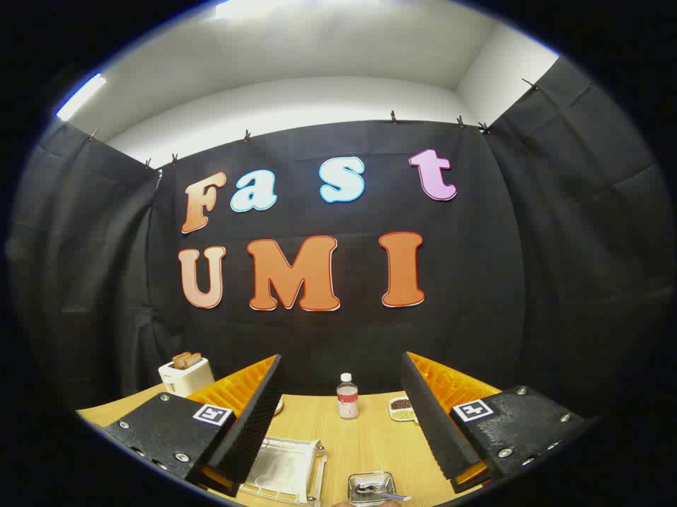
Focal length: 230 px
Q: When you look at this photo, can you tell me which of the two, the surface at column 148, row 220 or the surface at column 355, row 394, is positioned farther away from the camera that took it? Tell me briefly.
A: The surface at column 148, row 220.
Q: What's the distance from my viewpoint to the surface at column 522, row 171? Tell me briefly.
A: 27.9in from the camera.
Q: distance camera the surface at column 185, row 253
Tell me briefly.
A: It's 34.0in away.
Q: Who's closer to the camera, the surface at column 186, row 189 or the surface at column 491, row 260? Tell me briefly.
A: The surface at column 491, row 260 is closest.
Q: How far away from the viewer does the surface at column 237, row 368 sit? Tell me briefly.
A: Maybe 29.6in.
